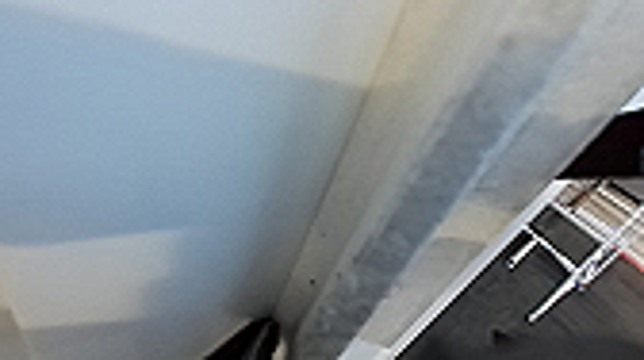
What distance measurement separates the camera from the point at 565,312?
1.63 metres

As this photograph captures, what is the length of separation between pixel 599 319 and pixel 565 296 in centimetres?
16.5

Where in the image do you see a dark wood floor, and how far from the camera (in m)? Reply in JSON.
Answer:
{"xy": [576, 308], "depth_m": 1.675}

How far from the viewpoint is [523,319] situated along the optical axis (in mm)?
1518

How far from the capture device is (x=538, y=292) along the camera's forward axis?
1.69m

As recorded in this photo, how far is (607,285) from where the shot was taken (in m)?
1.90

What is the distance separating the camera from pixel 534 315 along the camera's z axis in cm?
154.9

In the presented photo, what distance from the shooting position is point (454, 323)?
1.40 meters

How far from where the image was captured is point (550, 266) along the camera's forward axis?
1881mm

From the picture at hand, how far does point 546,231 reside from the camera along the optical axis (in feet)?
6.61

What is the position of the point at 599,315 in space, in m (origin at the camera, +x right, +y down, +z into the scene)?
(1.391, 0.622, 1.683)

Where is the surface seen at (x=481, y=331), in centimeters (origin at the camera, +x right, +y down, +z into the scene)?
(67.1, 58.1, 140.4)
